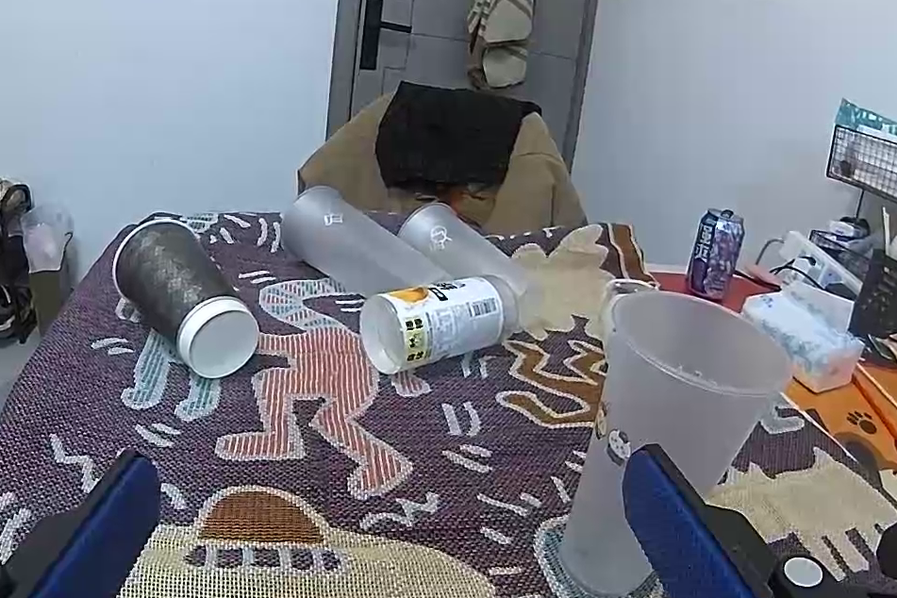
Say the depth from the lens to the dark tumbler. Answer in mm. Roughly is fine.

415 millimeters

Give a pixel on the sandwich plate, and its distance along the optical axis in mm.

sandwich plate not found

